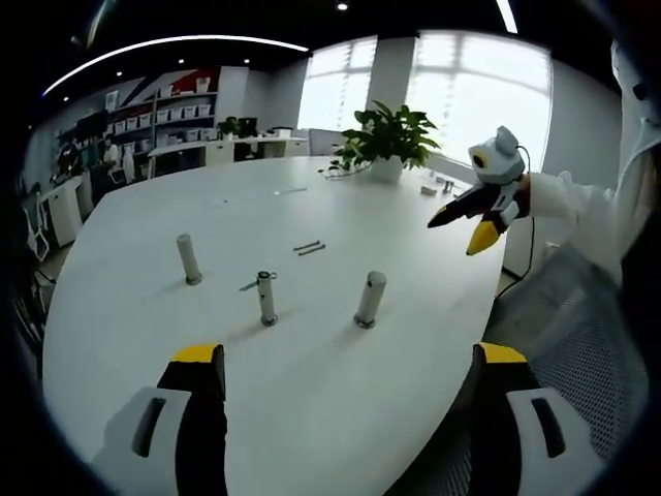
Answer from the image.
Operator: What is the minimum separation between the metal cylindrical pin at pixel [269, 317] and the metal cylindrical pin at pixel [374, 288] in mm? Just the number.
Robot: 83
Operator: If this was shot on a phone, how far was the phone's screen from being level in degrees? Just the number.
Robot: 59
